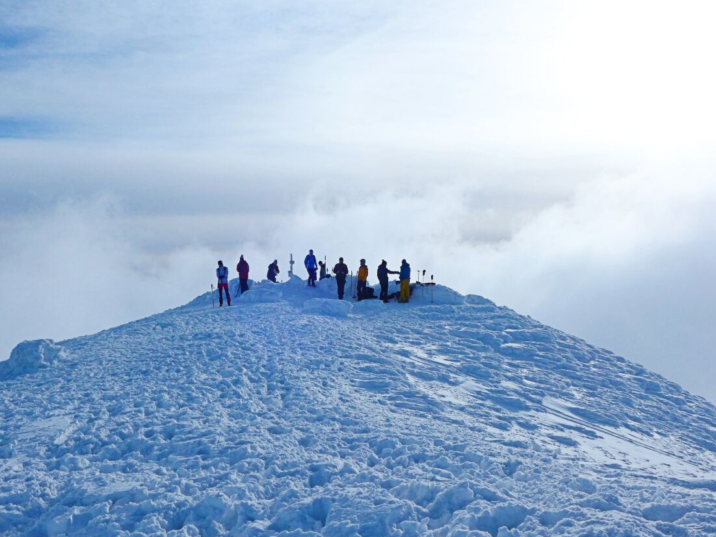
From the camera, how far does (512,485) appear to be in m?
13.3

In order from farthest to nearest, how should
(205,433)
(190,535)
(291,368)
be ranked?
(291,368) > (205,433) > (190,535)

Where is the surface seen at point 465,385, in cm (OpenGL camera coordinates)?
(322, -349, -2140)

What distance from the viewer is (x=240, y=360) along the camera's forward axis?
22449 mm

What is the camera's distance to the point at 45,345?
2383 cm

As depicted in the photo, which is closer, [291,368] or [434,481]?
[434,481]

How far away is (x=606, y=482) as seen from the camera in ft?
45.5

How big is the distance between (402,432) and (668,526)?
596 centimetres

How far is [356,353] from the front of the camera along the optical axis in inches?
930

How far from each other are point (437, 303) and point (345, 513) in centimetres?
2097

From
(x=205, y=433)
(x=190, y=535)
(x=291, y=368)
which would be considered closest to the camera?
(x=190, y=535)

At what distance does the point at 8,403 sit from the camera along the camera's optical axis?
19.4m

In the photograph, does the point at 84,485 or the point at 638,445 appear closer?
the point at 84,485

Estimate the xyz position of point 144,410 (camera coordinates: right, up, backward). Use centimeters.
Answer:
(-531, -355, -1800)

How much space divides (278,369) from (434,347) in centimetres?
646

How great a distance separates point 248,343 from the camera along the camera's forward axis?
2451 cm

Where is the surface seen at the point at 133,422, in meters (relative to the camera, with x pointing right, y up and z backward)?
(-5.32, -3.67, -17.13)

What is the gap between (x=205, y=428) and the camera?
16583mm

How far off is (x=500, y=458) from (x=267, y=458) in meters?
4.77

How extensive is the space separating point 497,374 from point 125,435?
38.0ft

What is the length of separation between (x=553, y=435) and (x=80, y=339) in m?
19.0

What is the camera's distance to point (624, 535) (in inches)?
447
